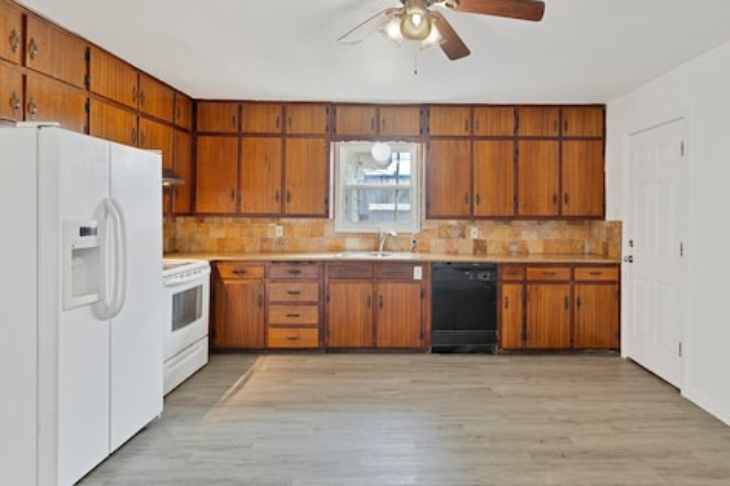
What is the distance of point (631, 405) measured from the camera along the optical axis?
3.46 meters

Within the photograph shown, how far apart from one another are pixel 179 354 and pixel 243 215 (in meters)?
1.60

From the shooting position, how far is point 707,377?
3331 millimetres

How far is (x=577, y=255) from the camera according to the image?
5.14 meters

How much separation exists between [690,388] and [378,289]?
100.0 inches

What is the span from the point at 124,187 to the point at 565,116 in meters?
3.94

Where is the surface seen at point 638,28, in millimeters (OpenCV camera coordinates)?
(1620, -1272, 2934)

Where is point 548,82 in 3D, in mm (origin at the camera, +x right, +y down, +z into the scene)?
(1520, -1326, 4159)

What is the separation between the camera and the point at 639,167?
424cm

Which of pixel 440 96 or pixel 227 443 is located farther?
pixel 440 96

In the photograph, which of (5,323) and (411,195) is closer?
(5,323)

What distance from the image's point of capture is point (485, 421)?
3.24 meters

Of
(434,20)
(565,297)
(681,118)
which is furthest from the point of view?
(565,297)

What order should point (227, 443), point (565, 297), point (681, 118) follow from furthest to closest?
point (565, 297) → point (681, 118) → point (227, 443)

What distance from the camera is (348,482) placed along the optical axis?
2.61 m

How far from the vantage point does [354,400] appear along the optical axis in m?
3.65

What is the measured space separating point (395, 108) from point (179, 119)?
1996mm

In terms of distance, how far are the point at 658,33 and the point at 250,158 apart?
3.60m

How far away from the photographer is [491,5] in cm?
217

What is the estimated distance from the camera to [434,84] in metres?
4.24

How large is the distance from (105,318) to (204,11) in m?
1.70

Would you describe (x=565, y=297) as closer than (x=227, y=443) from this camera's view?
No

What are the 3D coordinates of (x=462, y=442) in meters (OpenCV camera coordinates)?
(0.56, 1.12, 2.97)
